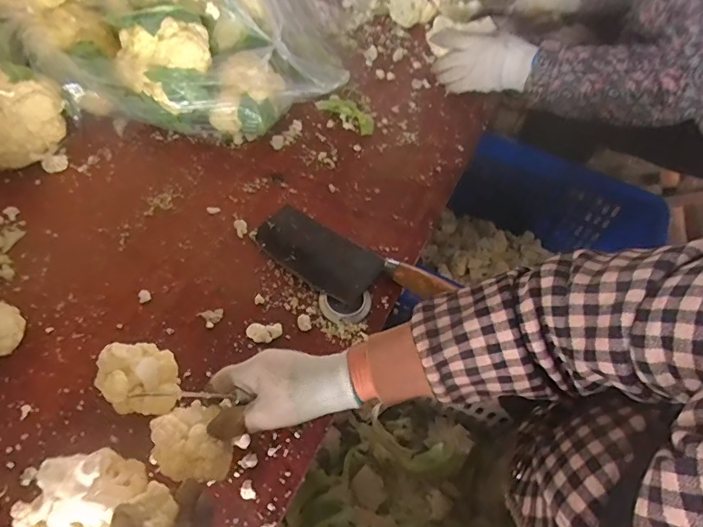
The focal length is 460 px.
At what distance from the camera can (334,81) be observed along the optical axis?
31.40 inches

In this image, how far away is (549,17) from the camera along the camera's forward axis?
964mm

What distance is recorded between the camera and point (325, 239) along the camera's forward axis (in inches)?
24.57

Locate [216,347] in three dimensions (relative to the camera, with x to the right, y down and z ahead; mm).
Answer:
(-156, 97, 531)

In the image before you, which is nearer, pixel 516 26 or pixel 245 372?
pixel 245 372

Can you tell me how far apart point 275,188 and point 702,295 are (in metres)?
0.538

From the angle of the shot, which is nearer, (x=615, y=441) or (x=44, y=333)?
(x=615, y=441)

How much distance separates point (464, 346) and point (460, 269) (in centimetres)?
53.3

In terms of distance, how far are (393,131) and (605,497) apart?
2.065ft

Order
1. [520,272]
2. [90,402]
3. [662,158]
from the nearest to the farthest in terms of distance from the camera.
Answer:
[520,272]
[90,402]
[662,158]

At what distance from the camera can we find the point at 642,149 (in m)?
0.803

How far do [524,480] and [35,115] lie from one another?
2.235 feet

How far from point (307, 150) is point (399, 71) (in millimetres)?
297

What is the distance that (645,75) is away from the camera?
2.171 ft

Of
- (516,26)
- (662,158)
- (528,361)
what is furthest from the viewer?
(516,26)

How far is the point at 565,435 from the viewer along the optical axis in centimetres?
32.4

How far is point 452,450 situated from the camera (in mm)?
619

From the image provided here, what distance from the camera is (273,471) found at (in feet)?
1.524

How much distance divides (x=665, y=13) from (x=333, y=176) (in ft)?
1.826

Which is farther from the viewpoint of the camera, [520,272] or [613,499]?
[520,272]

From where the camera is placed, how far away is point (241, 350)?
0.533m

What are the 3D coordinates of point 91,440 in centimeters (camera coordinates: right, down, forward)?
(-26.3, 17.9, 46.8)

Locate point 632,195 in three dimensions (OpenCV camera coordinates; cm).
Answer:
(51.3, -12.3, 84.2)
